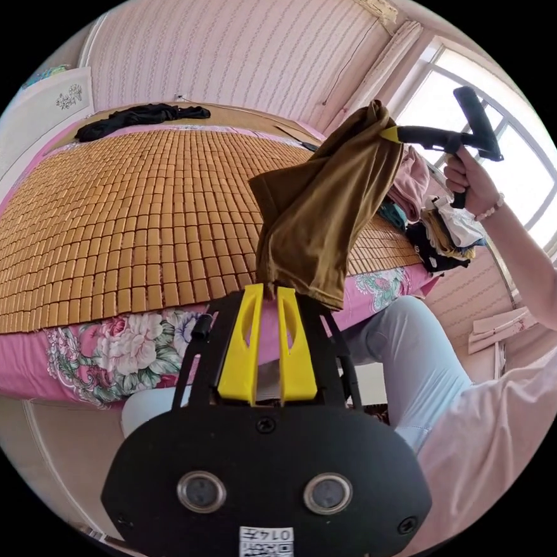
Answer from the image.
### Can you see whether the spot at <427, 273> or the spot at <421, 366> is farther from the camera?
the spot at <427, 273>

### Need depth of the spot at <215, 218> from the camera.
14.5 inches

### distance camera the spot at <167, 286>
10.1 inches

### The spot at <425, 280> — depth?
28.2 inches

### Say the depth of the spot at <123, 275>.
9.0 inches

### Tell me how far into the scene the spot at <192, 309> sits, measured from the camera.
10.2 inches

